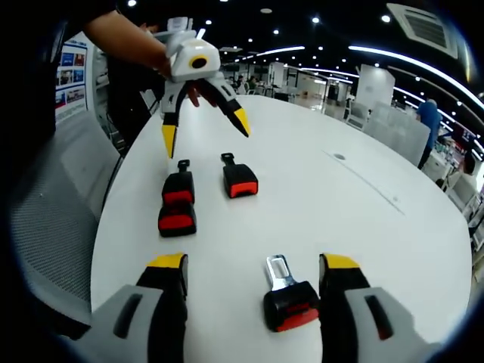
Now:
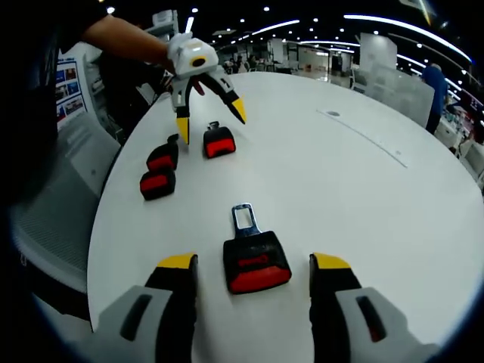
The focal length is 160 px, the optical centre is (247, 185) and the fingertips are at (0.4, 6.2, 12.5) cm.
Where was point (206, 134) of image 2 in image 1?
[225, 170]
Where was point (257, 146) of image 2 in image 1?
[273, 187]
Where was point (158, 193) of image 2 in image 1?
[179, 232]
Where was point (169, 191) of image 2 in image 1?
[191, 231]
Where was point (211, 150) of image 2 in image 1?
[234, 191]
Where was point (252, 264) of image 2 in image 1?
[296, 310]
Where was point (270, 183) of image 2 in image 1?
[294, 231]
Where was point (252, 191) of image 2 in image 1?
[278, 239]
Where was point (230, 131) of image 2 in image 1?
[252, 173]
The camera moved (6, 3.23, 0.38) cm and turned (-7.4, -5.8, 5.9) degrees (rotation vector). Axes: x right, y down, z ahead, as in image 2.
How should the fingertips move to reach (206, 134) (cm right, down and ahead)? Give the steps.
Same point in image 1: (225, 170)
Lens distortion: too large to triangulate
Depth: about 26.0 cm
Right of the camera: about -7.2 cm
Down from the camera: about -8.8 cm
Offset = (right, down, depth) - fingertips = (-7.2, -8.8, 26.0) - (0.4, 6.2, 12.5) = (-7.6, -15.0, 13.5) cm
If I closed now, would that point be between the fingertips? no
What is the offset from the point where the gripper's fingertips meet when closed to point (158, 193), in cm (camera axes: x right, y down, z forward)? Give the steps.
Same point in image 1: (179, 232)
Lens distortion: too large to triangulate
Depth: about 19.0 cm
Right of the camera: about -12.0 cm
Down from the camera: about 1.1 cm
Offset = (right, down, depth) - fingertips = (-12.0, 1.1, 19.0) - (0.4, 6.2, 12.5) = (-12.4, -5.1, 6.5) cm
If I closed now, would that point be between the fingertips? no
